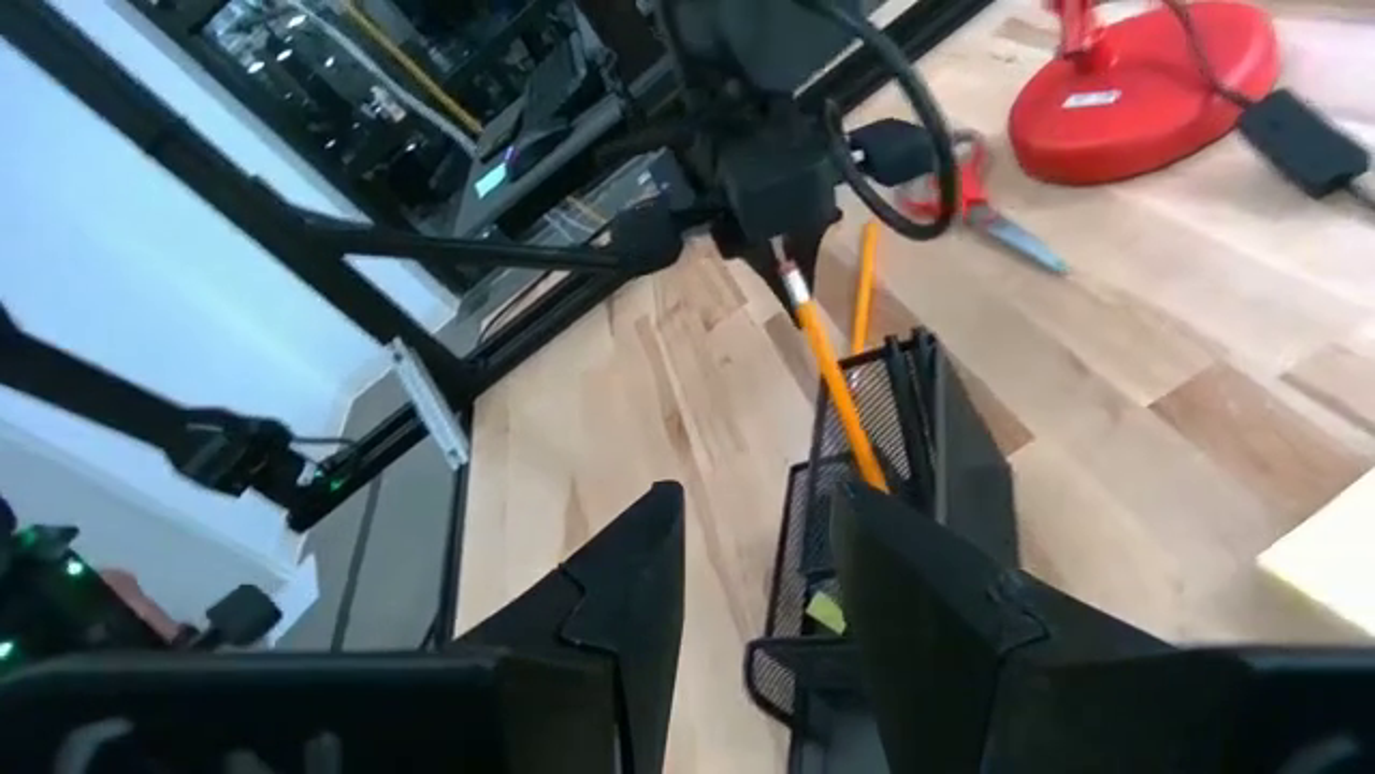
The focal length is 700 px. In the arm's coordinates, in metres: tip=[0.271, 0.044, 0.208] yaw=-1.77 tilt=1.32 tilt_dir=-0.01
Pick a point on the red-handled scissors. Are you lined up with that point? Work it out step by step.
Red-handled scissors: pixel (980, 216)
Where the gripper would land if lowered straight down: below the picture
Offset right in the picture ≈ 0.075 m
Offset up in the picture ≈ 0.373 m
Picture right, in the arm's axes = (cos(yaw), sin(yaw)) = (cos(-1.77), sin(-1.77)) = (-0.198, -0.980)
Picture up, in the arm's axes = (-sin(yaw), cos(yaw)) = (0.980, -0.198)
Move = offset right × picture right + offset up × picture up = 0.075 × (-0.198, -0.980) + 0.373 × (0.980, -0.198) = (0.351, -0.147) m
Target = tip + move = (0.271, 0.044) + (0.351, -0.147) = (0.622, -0.103) m
Distance to move = √(0.351² + (-0.147)²) = 0.381 m
Lined up (within 0.02 m)? 0.381 ≥ 0.02, so no
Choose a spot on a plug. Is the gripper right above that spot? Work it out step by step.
Plug: pixel (1305, 147)
Where the gripper would land if lowered straight down: below the picture
Offset right in the picture ≈ 0.211 m
Offset up in the picture ≈ 0.268 m
Picture right, in the arm's axes = (cos(yaw), sin(yaw)) = (cos(-1.77), sin(-1.77)) = (-0.198, -0.980)
Picture up, in the arm's axes = (-sin(yaw), cos(yaw)) = (0.980, -0.198)
Move = offset right × picture right + offset up × picture up = 0.211 × (-0.198, -0.980) + 0.268 × (0.980, -0.198) = (0.221, -0.260) m
Target = tip + move = (0.271, 0.044) + (0.221, -0.260) = (0.492, -0.216) m
Distance to move = √(0.221² + (-0.260)²) = 0.341 m
Lined up (within 0.02 m)? 0.341 ≥ 0.02, so no
